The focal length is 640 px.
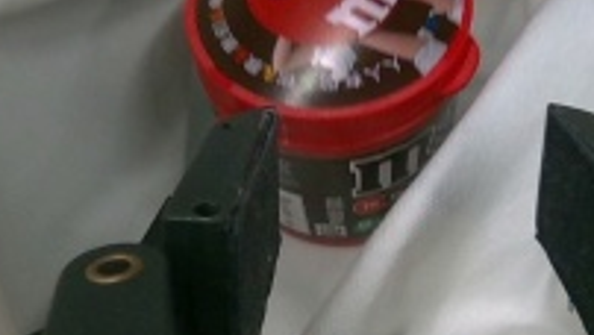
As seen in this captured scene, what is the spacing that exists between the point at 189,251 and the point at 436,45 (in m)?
0.078

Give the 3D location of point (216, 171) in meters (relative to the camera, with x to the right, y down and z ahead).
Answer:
(-0.010, 0.000, 0.083)

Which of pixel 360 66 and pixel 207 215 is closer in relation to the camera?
pixel 207 215

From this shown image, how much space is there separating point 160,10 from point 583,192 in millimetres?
143

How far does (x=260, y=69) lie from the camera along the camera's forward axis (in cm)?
13.0

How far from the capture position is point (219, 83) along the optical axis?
5.20 inches

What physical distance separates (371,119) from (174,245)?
0.210ft

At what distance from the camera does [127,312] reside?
63mm

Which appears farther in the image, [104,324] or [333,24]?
[333,24]

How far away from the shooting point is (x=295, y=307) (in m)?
0.181

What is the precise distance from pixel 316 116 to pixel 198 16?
0.037m

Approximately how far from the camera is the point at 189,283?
7.5 centimetres

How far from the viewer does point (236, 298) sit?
0.248 ft

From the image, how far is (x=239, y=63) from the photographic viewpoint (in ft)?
0.432

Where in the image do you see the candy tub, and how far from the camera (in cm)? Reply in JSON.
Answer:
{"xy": [330, 13], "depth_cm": 13.3}

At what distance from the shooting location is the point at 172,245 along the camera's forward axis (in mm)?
73

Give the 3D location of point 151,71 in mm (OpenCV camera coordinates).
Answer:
(-43, -29, 194)
